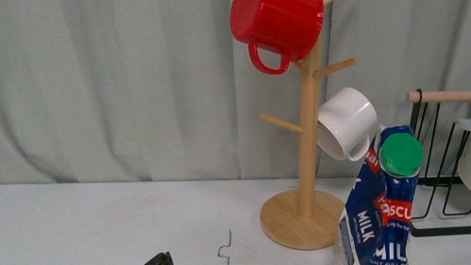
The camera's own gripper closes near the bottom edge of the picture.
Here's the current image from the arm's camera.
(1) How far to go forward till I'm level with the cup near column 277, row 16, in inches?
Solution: 11.1
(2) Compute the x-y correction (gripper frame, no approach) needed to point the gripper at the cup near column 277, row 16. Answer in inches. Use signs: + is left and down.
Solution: [+0.6, -1.0]
